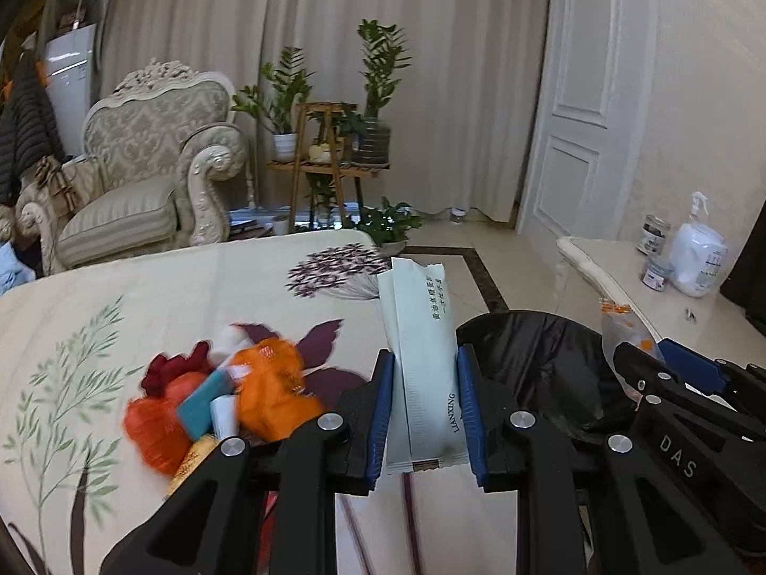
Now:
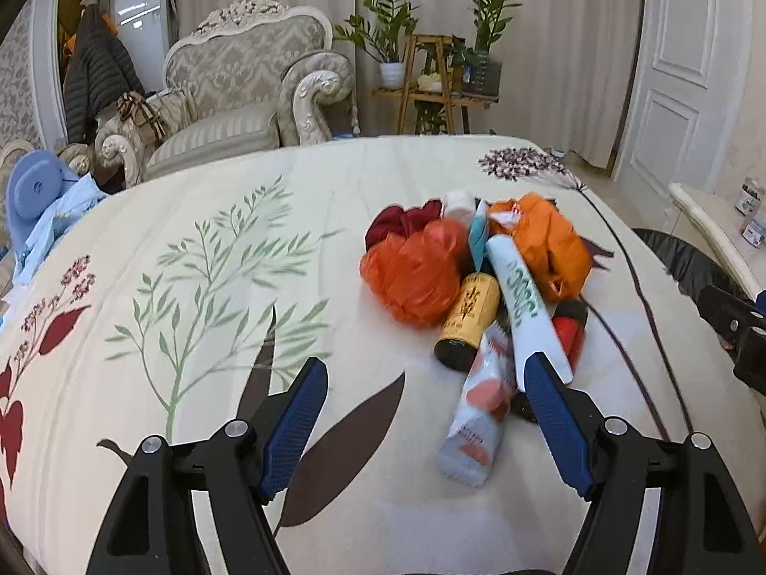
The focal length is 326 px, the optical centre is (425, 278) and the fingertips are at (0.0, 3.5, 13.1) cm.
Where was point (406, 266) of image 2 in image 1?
[138, 430]
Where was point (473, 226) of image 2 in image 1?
[204, 384]
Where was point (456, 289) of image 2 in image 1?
[182, 450]
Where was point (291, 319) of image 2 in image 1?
[98, 453]
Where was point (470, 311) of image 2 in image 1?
[184, 473]
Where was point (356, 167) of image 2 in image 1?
[181, 284]
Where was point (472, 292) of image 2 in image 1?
[192, 454]
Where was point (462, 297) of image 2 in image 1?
[186, 458]
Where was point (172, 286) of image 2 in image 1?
[37, 408]
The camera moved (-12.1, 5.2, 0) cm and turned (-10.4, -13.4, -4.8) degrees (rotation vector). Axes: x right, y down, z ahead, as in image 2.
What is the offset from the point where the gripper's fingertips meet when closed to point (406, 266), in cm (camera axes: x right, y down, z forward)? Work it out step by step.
Match in image 1: (138, 430)
Lens distortion: too large to triangulate
Estimated depth ≈ 15.1 cm
Right of the camera = (x − centre x) × depth / focal length = (406 − 425) × 15.1 / 326 = -0.9 cm
Down from the camera = (y − centre y) × depth / focal length = (266 − 278) × 15.1 / 326 = -0.6 cm
Offset = (right, down, depth) − fingertips = (-0.9, -0.6, 15.1) − (0.0, 3.5, 13.1) = (-0.9, -4.1, 2.0) cm
Between the fingers? no
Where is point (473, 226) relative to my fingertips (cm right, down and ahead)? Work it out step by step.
Match in image 1: (204, 384)
Lens distortion: too large to triangulate
Estimated depth ≈ 18.1 cm
Right of the camera = (x − centre x) × depth / focal length = (473 − 425) × 18.1 / 326 = 2.7 cm
Down from the camera = (y − centre y) × depth / focal length = (226 − 278) × 18.1 / 326 = -2.9 cm
Offset = (right, down, depth) − fingertips = (2.7, -2.9, 18.1) − (0.0, 3.5, 13.1) = (2.7, -6.4, 5.0) cm
Between the fingers? no
